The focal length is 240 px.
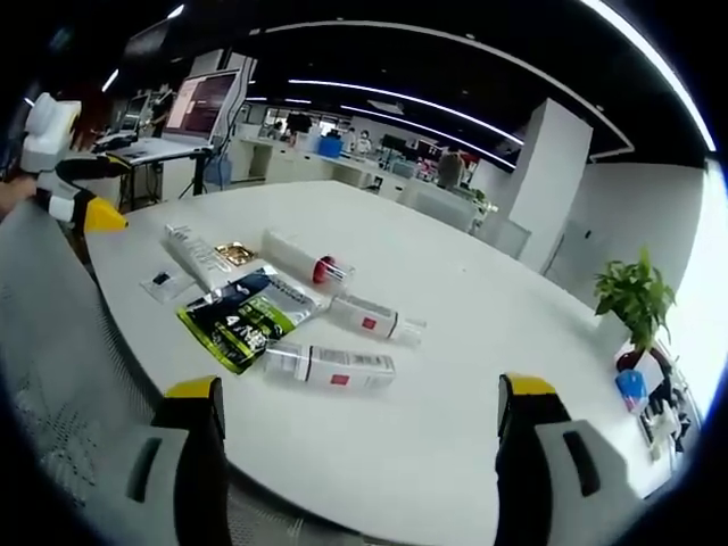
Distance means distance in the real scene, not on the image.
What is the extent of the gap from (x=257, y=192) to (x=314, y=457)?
27.93 inches

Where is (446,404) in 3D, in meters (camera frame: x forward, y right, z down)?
(0.220, 0.092, 0.143)

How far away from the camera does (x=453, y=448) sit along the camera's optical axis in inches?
6.75

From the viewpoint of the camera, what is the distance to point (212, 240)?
1.185ft

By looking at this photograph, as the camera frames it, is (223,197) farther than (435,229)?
No

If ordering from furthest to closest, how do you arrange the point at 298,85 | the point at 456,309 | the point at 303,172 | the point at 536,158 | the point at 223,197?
the point at 298,85, the point at 303,172, the point at 536,158, the point at 223,197, the point at 456,309

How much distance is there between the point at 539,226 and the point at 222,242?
2.839m

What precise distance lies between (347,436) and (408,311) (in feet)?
0.741

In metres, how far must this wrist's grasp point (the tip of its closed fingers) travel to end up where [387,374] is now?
0.087

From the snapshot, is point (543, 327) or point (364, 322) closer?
point (364, 322)

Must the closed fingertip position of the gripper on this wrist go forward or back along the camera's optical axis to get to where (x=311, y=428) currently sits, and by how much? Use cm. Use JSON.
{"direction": "forward", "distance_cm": 3.6}

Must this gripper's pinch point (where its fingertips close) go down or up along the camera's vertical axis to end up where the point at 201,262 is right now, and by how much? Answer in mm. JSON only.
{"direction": "up", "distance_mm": 70}

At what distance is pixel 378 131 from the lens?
5.145 meters

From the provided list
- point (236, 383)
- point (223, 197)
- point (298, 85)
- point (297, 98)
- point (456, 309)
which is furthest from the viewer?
point (297, 98)

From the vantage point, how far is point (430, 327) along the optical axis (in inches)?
13.42

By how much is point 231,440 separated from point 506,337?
0.445m

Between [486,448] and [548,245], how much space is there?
282.9 centimetres

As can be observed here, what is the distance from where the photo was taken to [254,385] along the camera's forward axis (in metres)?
0.181

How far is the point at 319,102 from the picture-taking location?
480.7 centimetres

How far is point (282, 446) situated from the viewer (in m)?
0.141

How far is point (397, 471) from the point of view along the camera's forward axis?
0.145m

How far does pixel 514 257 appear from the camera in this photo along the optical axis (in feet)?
5.471

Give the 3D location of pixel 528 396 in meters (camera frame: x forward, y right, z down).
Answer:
(0.073, 0.071, 0.053)

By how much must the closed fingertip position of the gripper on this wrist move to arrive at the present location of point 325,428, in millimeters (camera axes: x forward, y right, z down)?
(40, -41, 74)

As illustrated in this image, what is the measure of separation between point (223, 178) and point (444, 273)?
142.55 inches

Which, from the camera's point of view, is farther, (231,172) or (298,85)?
(298,85)

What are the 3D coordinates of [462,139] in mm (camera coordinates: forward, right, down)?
(4548, 2313, -3077)
